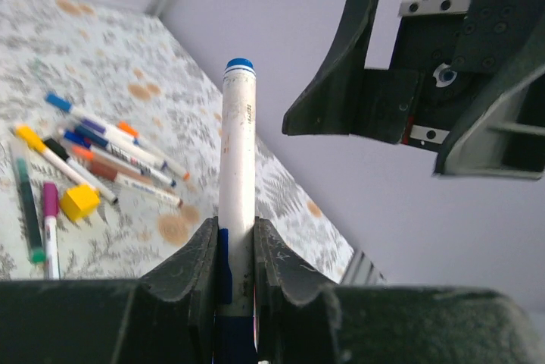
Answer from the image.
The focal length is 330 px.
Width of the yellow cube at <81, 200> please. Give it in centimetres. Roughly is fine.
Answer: 4 centimetres.
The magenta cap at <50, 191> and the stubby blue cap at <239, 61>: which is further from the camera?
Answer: The magenta cap.
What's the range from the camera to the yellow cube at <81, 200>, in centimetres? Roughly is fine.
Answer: 33 centimetres.
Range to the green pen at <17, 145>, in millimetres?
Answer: 340 millimetres.
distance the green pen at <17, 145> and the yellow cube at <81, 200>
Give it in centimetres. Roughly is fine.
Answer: 10 centimetres.
